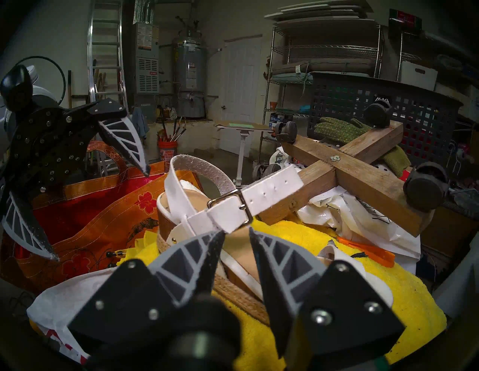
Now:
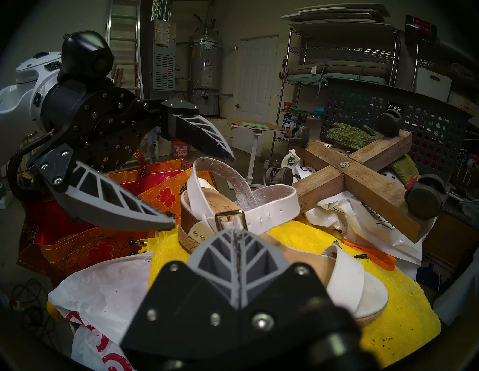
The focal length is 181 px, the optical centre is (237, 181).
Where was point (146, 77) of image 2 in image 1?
[129, 81]
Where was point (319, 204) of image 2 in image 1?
[311, 201]
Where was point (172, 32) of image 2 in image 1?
[154, 35]
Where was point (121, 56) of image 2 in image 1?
[104, 61]
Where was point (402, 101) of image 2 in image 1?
[389, 92]
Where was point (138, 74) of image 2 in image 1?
[121, 78]
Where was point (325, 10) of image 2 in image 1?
[308, 8]
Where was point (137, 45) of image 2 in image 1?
[119, 49]
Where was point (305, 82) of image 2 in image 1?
[290, 81]
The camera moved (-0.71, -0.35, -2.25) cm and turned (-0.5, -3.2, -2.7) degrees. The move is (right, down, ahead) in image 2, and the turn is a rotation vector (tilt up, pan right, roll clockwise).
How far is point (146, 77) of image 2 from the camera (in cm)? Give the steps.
Same point in image 1: (129, 81)
Lens distortion: too large to triangulate
Depth ≈ 242.3 cm
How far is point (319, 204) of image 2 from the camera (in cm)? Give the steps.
Same point in image 1: (311, 201)
Lens distortion: small
Without the rotation = (311, 201) rotated by (0.5, 3.2, 2.7) degrees = (322, 204)
Parallax in x = 322 - 319 = 3 px, too small to triangulate
Depth ≈ 30.0 cm
